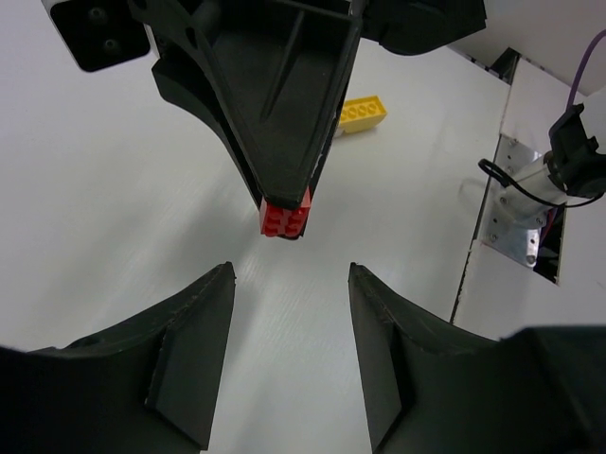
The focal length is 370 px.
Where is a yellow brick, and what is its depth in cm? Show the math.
Pixel: (363, 113)
Edge pixels: (359, 98), (364, 130)
Apparent size = √((364 - 359)² + (130 - 98)²) = 32 px
True size ≈ 4.2 cm
Distance from the camera = focal length · true size / apparent size = 370 · 4.2 / 32 = 48.6 cm
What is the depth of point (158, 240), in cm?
38.1
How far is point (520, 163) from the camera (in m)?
0.556
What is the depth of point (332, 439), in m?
0.353
